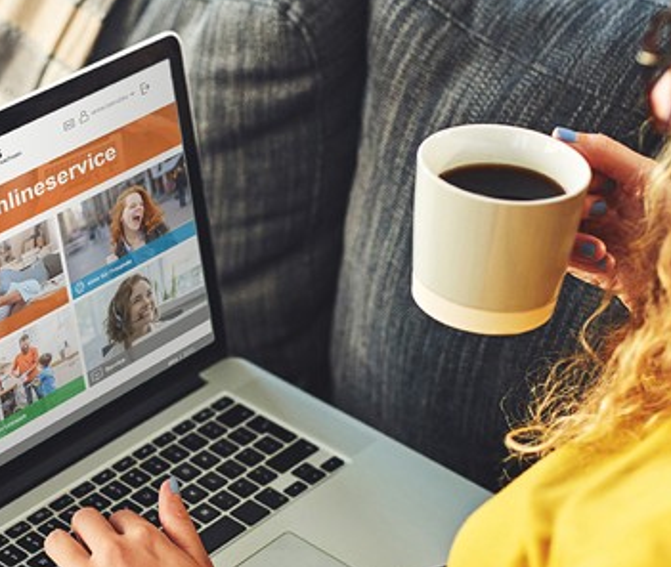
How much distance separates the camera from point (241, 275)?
1497 mm

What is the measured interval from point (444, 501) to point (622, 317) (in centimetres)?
21

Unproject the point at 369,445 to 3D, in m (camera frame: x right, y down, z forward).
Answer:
(0.03, 0.14, 1.31)

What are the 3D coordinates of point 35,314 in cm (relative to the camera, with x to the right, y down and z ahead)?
(-24, 2, 117)

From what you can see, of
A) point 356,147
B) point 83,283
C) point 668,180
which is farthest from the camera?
point 356,147

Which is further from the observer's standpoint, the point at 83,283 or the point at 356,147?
the point at 356,147

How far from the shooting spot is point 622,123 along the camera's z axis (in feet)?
4.06

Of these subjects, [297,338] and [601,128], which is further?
[297,338]

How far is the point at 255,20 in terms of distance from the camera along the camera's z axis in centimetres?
141

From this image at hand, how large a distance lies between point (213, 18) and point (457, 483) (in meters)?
0.51

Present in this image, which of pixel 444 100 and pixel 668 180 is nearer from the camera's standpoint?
pixel 668 180

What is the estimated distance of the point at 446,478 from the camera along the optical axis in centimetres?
128

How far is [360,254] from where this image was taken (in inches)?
55.7

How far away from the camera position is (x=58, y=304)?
3.89 feet

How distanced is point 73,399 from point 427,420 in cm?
33

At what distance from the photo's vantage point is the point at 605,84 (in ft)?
4.10

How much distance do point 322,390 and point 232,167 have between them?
27cm

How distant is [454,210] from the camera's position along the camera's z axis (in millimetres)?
996

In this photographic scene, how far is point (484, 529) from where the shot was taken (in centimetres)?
88

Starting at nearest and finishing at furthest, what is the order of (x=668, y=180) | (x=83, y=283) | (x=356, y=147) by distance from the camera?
(x=668, y=180) < (x=83, y=283) < (x=356, y=147)

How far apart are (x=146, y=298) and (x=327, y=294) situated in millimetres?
314

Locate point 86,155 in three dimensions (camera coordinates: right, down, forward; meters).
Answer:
(-0.20, -0.10, 1.17)

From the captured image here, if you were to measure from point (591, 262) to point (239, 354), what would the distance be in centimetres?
52
